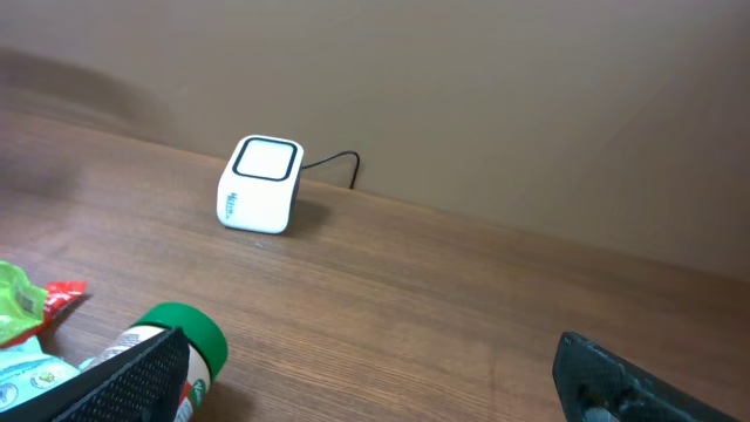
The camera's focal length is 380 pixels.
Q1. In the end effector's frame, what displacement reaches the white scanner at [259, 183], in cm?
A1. In the gripper's own frame, the offset from the fingertips to the white scanner at [259, 183] is 13.9 cm left, 9.2 cm down and 36.2 cm forward.

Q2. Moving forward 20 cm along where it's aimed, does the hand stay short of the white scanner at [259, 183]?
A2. Yes.

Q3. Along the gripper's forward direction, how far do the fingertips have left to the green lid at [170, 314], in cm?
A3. Around 12.2 cm to go.

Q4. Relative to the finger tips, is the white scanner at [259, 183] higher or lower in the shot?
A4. The white scanner at [259, 183] is higher in the shot.

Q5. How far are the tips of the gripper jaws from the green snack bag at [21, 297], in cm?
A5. Around 33.0 cm to the green snack bag at [21, 297].

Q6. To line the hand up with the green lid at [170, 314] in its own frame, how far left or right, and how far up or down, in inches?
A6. The alignment correction needed for the green lid at [170, 314] in the gripper's frame is 5.2 in left and 3.6 in down.

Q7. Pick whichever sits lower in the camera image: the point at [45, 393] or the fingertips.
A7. In the camera image, the point at [45, 393] appears lower than the fingertips.

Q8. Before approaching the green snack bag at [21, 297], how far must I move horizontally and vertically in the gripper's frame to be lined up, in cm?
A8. The sideways and vertical offset from the gripper's axis to the green snack bag at [21, 297] is 26.8 cm left and 10.9 cm down.

